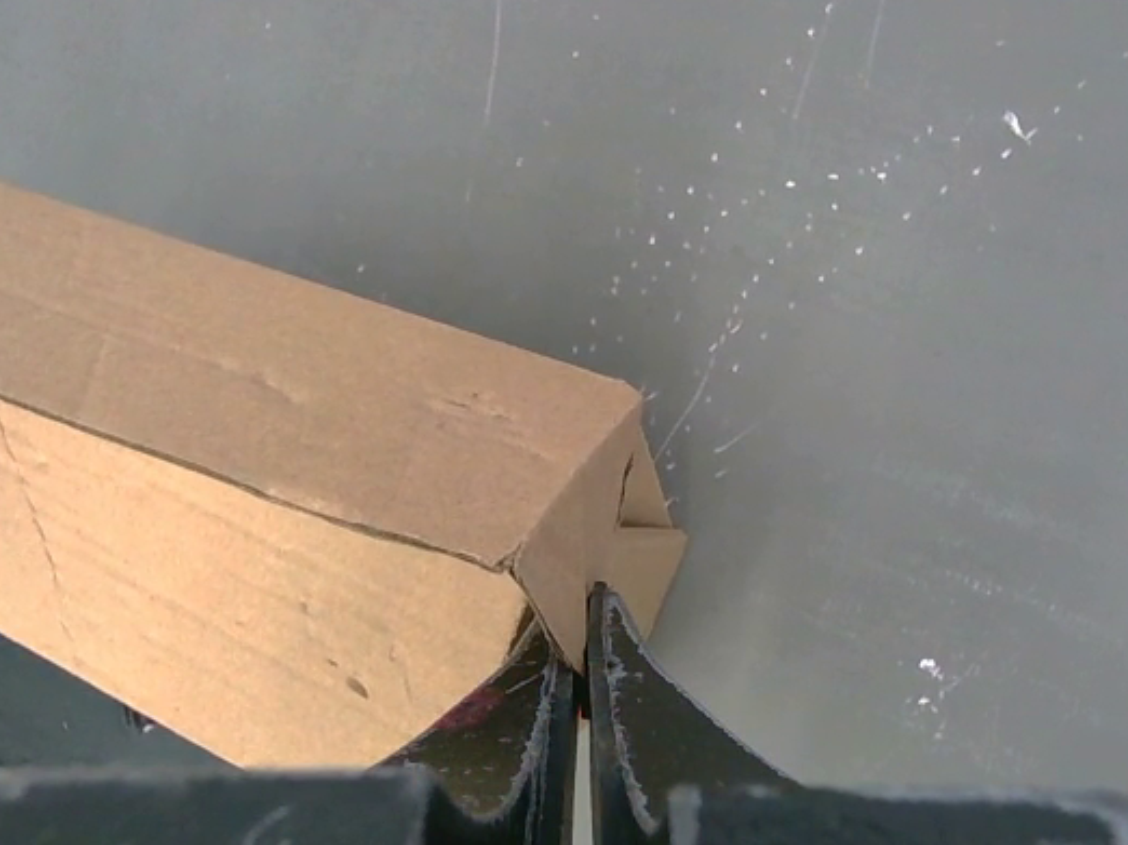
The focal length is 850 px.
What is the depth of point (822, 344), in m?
0.31
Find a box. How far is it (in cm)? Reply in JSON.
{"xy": [277, 506], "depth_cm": 14.1}
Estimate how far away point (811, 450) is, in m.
0.31
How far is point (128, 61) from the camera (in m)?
0.37
